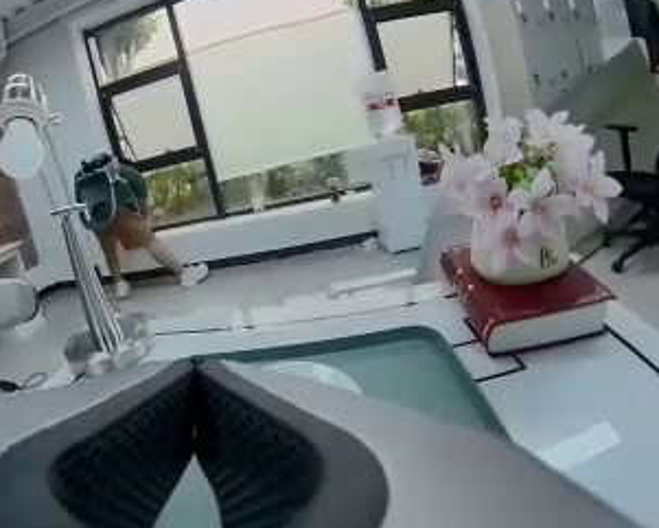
Out of the spot at pixel (66, 93) and the spot at pixel (25, 99), closest to the camera is the spot at pixel (25, 99).
In camera coordinates, the spot at pixel (274, 237) has a depth of 2.82 meters.
The distance between the camera and the spot at pixel (331, 161) comes out to 2.97 meters.
Judging by eye, the spot at pixel (287, 90) is 2.68 meters from the camera.
In the real scene, the spot at pixel (287, 90) and the spot at pixel (25, 99) are separated by 2.83 meters, point to point.
The estimated distance from the spot at pixel (66, 93) to the spot at pixel (274, 237) is 2.42 meters.
The segment joining the spot at pixel (344, 33) and the spot at pixel (331, 161) has a length of 1.15 meters.
In camera coordinates, the spot at pixel (344, 33) has a depth of 2.58 meters.
